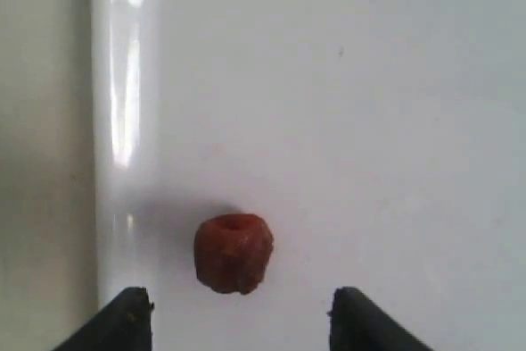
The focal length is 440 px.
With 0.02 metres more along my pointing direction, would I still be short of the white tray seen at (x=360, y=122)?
Yes
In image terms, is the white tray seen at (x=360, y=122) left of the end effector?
No
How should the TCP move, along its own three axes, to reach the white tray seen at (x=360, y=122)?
Right by 0.036 metres; up by 0.048 metres; forward by 0.032 metres
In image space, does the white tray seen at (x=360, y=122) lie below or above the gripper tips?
Above
